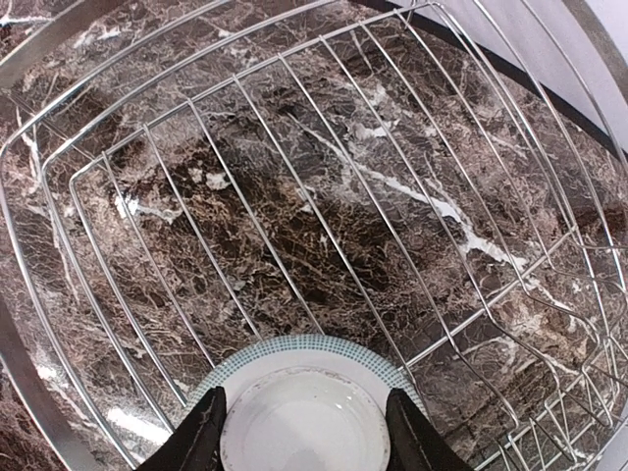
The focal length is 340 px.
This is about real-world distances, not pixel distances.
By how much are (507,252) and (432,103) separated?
0.118 m

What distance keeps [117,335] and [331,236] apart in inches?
5.96

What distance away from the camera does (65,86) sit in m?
0.194

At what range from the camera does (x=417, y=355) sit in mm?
201

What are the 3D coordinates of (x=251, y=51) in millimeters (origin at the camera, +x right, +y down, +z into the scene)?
(-36, -127, 205)

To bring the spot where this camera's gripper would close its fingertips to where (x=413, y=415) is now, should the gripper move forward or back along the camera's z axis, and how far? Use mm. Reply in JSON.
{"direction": "back", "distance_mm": 19}

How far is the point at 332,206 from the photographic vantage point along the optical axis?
203mm

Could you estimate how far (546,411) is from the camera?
8.11 inches

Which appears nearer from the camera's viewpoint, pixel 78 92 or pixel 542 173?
pixel 78 92

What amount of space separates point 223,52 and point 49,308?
216 mm

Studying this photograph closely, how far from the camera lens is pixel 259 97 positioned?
0.668 ft

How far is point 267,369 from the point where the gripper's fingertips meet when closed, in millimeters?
25

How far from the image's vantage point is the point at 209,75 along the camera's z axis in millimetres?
202

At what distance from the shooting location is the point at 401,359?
200 mm

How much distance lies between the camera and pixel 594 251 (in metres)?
0.218

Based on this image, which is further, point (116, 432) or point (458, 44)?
point (458, 44)

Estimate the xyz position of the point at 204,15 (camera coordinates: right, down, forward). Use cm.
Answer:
(-7.4, -16.4, 20.5)

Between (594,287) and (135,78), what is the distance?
40.3 cm

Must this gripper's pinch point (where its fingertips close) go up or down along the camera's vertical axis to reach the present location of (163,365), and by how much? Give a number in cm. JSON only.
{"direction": "down", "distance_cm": 3.0}

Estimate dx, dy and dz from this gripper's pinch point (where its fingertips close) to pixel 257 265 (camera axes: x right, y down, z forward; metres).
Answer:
(-0.028, -0.035, 0.104)

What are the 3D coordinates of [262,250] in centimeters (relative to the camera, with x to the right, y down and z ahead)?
(-2.5, 0.9, 19.8)

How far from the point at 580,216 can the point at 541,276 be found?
0.235 feet

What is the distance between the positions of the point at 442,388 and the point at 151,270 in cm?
20.6

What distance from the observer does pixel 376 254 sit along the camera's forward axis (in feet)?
0.666
